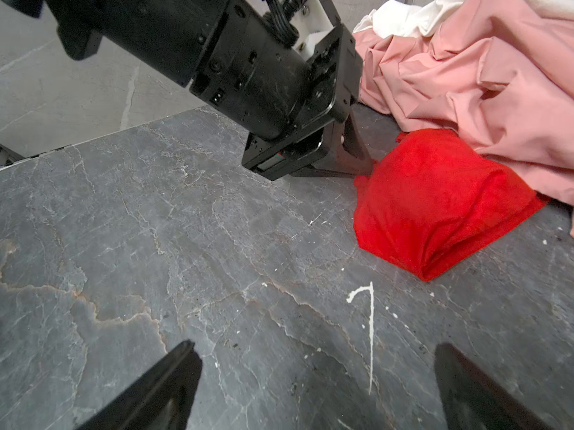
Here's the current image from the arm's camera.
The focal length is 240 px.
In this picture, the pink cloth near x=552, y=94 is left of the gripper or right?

Right

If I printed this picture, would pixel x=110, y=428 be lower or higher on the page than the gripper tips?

Lower

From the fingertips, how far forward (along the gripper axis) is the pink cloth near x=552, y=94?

About 0.114 metres

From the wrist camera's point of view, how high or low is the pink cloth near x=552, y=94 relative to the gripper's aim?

Up: 0.082 metres

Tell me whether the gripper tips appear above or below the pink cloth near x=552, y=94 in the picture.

Below

